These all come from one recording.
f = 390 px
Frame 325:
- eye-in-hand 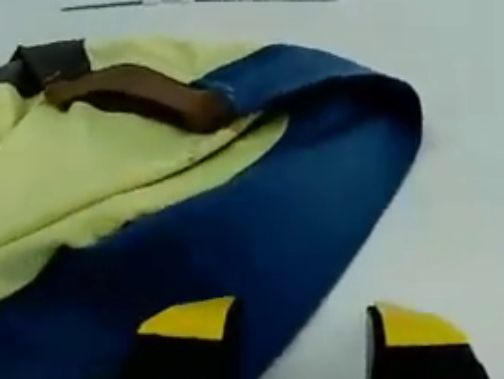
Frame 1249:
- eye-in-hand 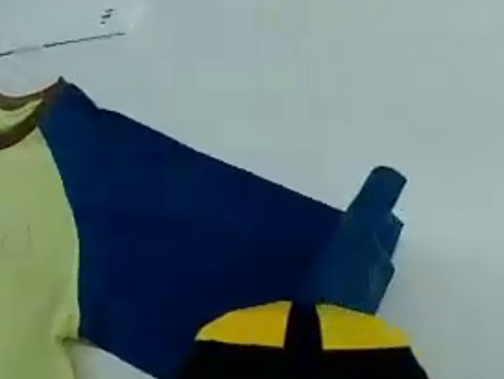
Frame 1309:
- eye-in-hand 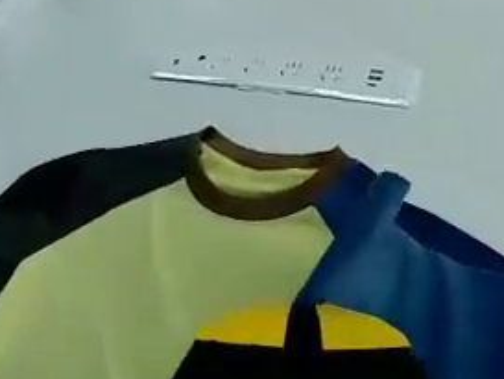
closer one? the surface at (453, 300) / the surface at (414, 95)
the surface at (453, 300)

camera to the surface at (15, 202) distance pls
347 mm

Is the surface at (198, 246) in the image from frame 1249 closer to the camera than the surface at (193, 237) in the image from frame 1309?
yep

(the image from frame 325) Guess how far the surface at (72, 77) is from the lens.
227 mm

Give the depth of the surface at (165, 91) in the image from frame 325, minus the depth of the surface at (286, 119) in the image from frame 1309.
-147 mm

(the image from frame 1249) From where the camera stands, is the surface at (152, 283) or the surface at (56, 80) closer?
the surface at (152, 283)

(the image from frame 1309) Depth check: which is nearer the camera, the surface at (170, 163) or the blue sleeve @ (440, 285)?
the blue sleeve @ (440, 285)

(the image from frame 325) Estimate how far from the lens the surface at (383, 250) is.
142 mm

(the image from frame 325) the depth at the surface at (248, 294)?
130 mm

